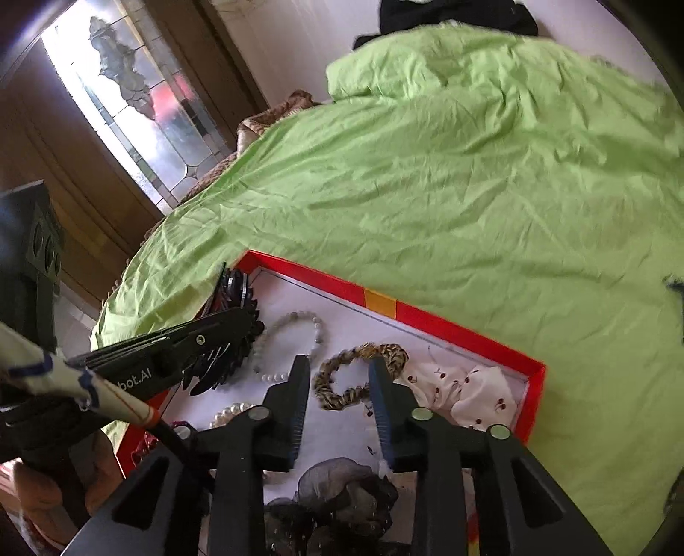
What is the direct line distance between the dark sheer scrunchie at (343, 492) and the leopard scrunchie at (358, 376)? Answer in meters. Number only. Answer: 0.086
How much farther from the camera is the spot at (277, 234) than the dark sheer scrunchie at (343, 492)? Answer in meters. Number only. Answer: 0.181
Is the spot at (385, 300) more distant from the camera than 0.1 m? Answer: Yep.
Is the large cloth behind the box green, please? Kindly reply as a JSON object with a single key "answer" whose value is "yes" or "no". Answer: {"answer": "yes"}
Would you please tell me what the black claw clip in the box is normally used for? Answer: Holding hair in place
How far away from the viewer does the spot at (389, 134) sit? Answer in meters. Number only. Answer: 0.300
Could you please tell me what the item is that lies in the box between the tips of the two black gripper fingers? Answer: It is a brown and black leopard-print scrunchie.
